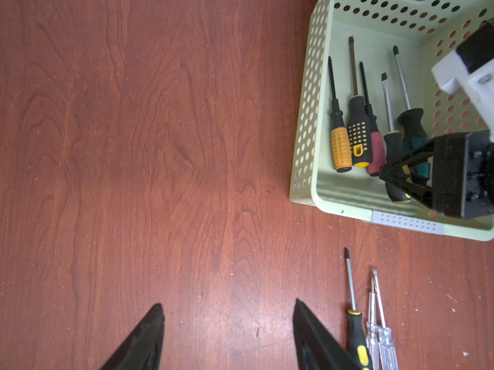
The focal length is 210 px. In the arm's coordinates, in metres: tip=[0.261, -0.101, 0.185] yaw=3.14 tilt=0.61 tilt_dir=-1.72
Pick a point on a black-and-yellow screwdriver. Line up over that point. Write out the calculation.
Black-and-yellow screwdriver: at (360, 123)
Where the gripper would land: (214, 253)
Error right in the picture ≈ 0.196 m
Error up in the picture ≈ 0.160 m
Picture right, in the arm's axes = (cos(yaw), sin(yaw)) = (cos(3.14), sin(3.14)) = (-1.000, 0.002)
Picture up, in the arm's axes = (-sin(yaw), cos(yaw)) = (-0.002, -1.000)
Move = error right * picture right + error up * picture up = 0.196 * (-1.000, 0.002) + 0.160 * (-0.002, -1.000) = (-0.196, -0.160) m
New position = tip + move = (0.261, -0.101) + (-0.196, -0.160) = (0.065, -0.261) m
Length of the move = sqrt((-0.196)^2 + (-0.160)^2) = 0.253 m
Already lined up (within 0.02 m)? 0.253 >= 0.02, so no
